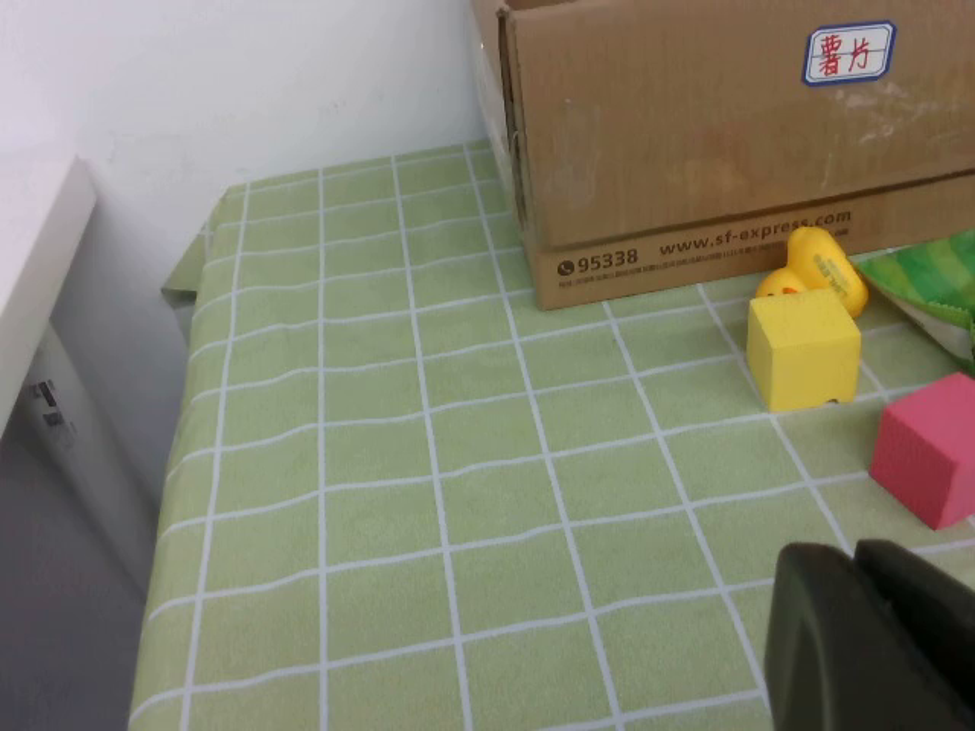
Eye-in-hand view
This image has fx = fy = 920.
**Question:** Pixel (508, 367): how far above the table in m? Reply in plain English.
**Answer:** It's 0.000m up.

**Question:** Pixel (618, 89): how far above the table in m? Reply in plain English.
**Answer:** It's 0.120m up.

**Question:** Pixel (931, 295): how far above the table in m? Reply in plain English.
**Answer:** Its height is 0.028m.

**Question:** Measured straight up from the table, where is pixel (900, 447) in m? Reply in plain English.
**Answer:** Its height is 0.027m.

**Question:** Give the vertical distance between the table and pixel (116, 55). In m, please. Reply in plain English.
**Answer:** It's 0.090m up.

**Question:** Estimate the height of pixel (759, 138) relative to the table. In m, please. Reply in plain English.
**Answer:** It's 0.084m up.

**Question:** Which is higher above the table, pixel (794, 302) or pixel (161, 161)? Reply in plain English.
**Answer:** Pixel (794, 302) is higher.

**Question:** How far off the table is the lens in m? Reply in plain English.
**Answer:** It's 0.295m up.

